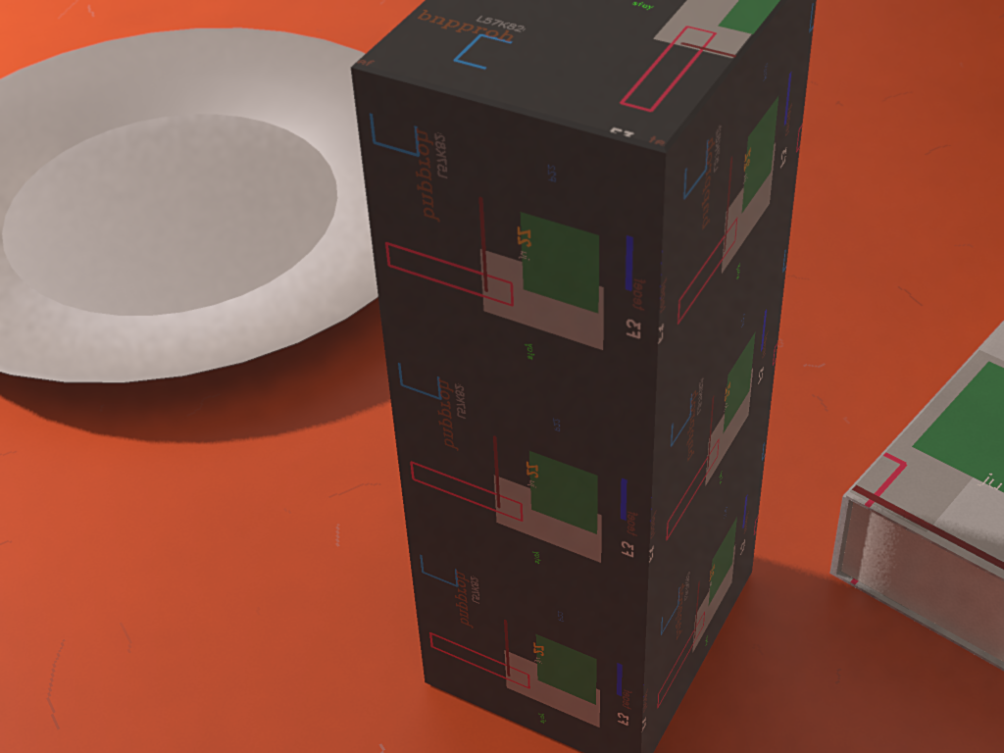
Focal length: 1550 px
I want to know how far the surface at (282, 344) is from the camera. Report lengths in inches.
Answer:
about 20.2 in
Can you see whether the surface at (679, 66) or the plate located at (178, 204) is farther from the camera?
Answer:
the plate located at (178, 204)
depth from camera for the surface at (501, 647)
Report lengths in inches.
Answer:
about 15.8 in
